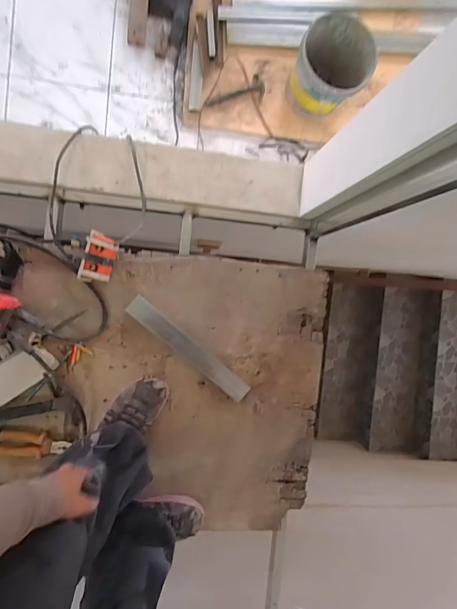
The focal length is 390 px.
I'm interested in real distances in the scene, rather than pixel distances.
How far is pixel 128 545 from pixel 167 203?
0.746 m

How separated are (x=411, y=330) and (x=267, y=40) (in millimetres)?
1694

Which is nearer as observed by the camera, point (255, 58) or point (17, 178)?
point (17, 178)

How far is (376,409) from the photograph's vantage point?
2325 millimetres

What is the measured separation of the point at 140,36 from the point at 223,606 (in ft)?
6.102

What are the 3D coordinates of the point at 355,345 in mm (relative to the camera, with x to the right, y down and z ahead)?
(813, 263, 2466)

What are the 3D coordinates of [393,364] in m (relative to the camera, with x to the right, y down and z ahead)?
(1.006, 0.364, 2.328)

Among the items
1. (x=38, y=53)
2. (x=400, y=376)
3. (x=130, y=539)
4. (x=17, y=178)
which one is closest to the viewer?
(x=130, y=539)

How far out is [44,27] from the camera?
1.539 metres

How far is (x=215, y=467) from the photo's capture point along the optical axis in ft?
3.241

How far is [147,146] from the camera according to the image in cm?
94.2

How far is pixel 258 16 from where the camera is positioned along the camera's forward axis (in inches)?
62.27

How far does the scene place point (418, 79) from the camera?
0.544m

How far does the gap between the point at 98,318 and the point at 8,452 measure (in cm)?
35.4

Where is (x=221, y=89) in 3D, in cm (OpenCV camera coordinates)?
(-2.8, -87.8, 157.3)

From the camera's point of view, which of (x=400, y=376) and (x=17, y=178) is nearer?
(x=17, y=178)

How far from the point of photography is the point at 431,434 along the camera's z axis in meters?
2.195

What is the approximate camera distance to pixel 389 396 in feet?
7.598

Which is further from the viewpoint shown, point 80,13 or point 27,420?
point 80,13

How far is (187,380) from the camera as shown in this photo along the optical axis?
0.961 m

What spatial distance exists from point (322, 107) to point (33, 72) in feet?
3.752

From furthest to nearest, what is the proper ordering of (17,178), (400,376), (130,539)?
(400,376) > (17,178) > (130,539)

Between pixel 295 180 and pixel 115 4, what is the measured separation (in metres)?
1.224
